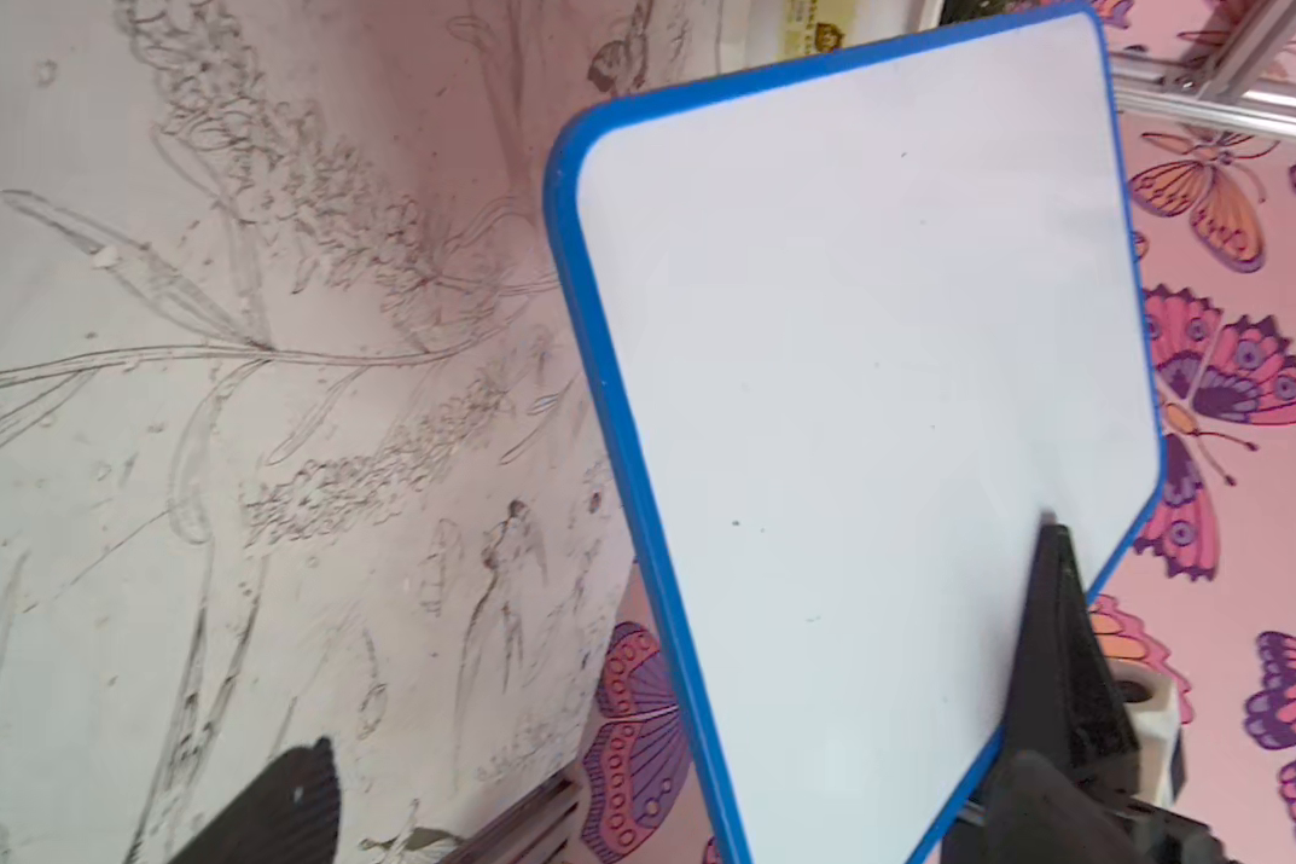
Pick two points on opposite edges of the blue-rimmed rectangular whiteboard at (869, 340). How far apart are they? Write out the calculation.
Actual size ≈ 21.3 cm
Opposite edges: (809, 59), (967, 793)
Apparent size = √((967 − 809)² + (793 − 59)²) = 751 px
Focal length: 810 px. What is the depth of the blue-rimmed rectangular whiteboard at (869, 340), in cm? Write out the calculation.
Depth = focal length × actual size ÷ apparent size = 810 × 21.3 ÷ 751 = 23.0 cm
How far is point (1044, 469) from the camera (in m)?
0.298
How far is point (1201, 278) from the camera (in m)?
0.738
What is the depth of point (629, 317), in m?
0.167
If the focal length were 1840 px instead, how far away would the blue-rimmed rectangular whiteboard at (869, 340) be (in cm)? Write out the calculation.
Depth = focal length × actual size ÷ apparent size = 1840 × 21.3 ÷ 751 = 52.2 cm
